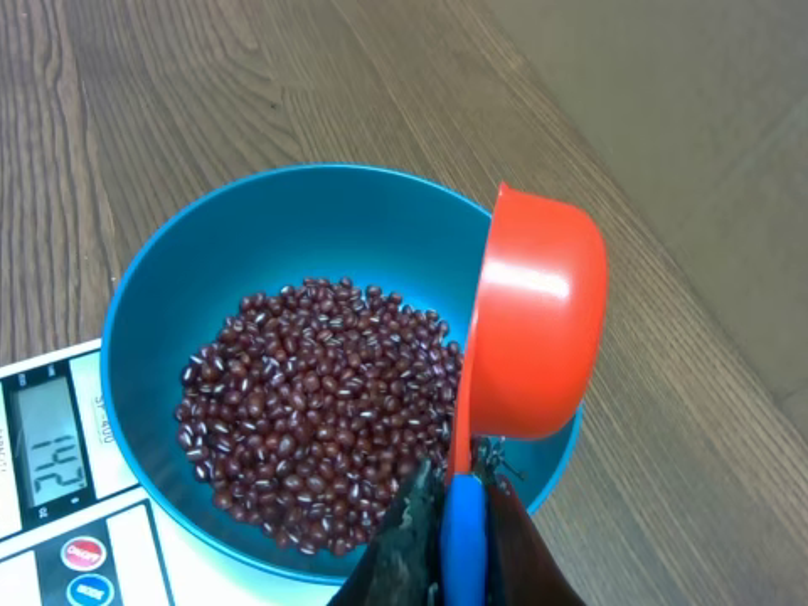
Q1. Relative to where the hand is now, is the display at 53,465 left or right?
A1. Easy: left.

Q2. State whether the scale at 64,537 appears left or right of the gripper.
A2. Left.

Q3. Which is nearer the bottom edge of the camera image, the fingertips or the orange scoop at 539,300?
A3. The fingertips are closer to the bottom edge than the orange scoop at 539,300.

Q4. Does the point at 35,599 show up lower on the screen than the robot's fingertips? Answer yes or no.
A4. Yes.

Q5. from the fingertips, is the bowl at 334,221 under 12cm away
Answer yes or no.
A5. no

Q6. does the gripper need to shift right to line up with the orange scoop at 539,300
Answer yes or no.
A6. yes

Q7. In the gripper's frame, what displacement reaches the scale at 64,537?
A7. It's 0.156m left, 0.096m down and 0.077m forward in the gripper's frame.

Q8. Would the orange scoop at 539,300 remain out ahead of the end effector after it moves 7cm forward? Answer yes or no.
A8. no

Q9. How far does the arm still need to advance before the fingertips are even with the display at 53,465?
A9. About 0.099m.

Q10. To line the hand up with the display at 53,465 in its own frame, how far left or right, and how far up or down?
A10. Shift 0.171m left and 0.081m down.

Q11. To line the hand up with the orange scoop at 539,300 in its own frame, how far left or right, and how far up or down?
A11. The gripper should go 0.013m right and 0.026m up.

